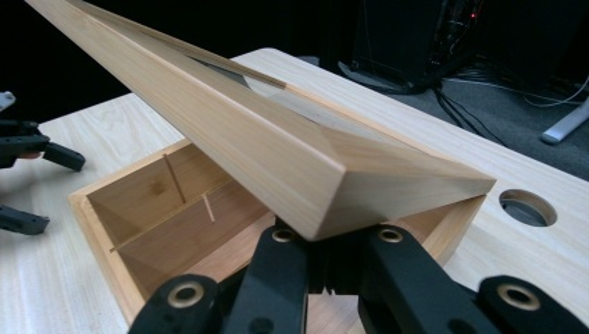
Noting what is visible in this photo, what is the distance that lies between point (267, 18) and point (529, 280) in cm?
139.0

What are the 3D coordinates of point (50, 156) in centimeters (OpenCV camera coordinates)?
(-28.7, -1.2, 35.3)

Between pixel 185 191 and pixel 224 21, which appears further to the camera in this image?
pixel 224 21

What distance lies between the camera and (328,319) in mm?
228

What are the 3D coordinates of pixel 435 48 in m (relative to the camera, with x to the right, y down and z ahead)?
(0.786, -0.658, 1.668)

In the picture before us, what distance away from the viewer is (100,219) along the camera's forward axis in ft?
0.764

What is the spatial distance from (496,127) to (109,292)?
5.579 ft

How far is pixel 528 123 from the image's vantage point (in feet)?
4.871

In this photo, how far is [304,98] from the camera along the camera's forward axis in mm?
353

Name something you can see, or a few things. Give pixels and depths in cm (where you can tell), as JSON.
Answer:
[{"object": "open box", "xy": [104, 230], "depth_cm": 21.1}, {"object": "lid", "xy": [229, 131]}]

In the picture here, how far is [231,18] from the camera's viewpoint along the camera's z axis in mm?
1213

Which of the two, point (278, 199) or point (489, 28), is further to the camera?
point (489, 28)

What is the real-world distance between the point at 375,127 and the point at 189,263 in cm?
21.1

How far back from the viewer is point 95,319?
23.8 centimetres

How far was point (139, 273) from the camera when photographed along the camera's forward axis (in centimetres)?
22.3

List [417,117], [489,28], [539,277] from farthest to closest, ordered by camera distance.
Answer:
[489,28] → [417,117] → [539,277]

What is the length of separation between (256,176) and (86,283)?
27.5 centimetres

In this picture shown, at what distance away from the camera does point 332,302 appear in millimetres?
237
